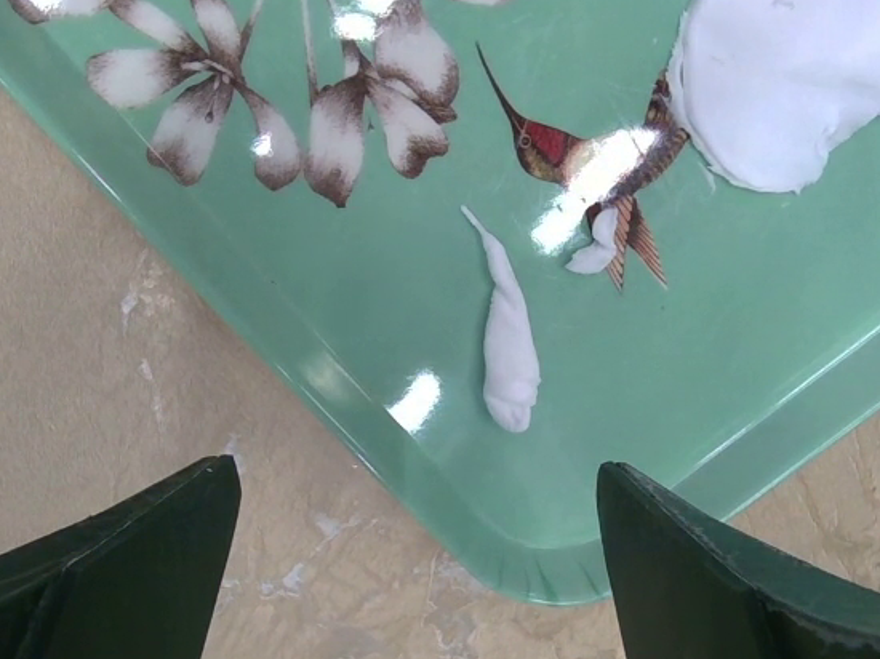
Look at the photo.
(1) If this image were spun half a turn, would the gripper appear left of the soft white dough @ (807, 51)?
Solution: no
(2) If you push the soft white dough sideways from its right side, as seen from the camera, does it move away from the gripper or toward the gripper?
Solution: toward the gripper
